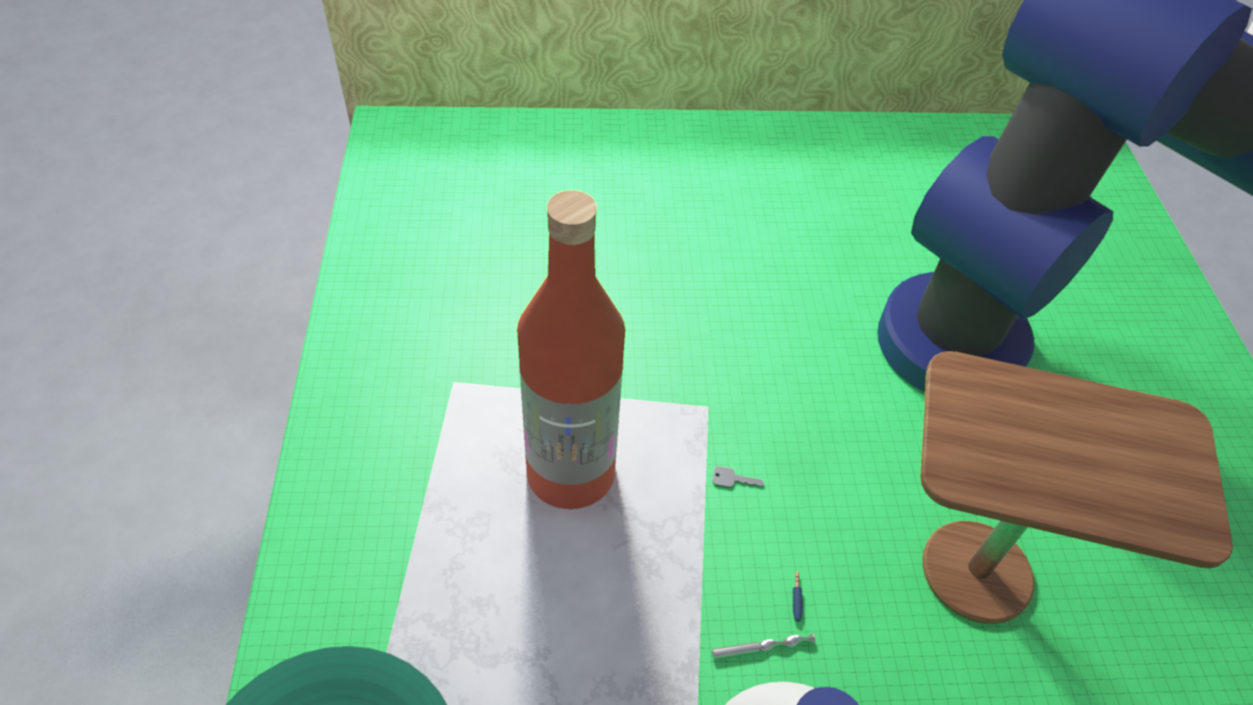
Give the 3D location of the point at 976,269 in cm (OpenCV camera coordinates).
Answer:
(28.5, -6.7, 76.3)

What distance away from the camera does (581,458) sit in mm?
714

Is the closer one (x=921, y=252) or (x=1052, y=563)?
(x=1052, y=563)

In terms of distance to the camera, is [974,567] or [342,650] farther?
[974,567]

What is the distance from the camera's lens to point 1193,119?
698 millimetres

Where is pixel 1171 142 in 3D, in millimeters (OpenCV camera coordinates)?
(470, -181, 808)

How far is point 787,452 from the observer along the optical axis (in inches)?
32.26

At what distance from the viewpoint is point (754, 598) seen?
0.733m

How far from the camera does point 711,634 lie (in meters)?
0.713

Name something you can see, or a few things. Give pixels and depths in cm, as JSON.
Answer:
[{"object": "key", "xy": [731, 478], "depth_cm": 79.6}]

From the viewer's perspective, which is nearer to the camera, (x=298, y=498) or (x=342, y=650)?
(x=342, y=650)

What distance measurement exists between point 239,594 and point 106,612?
8.36 inches

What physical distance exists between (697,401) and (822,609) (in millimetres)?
215

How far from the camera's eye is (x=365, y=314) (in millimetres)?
894

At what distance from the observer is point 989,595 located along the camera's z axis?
73.6 cm

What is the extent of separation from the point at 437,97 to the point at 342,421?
0.446m

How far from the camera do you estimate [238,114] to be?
2.373m

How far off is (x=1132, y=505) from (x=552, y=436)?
387 millimetres
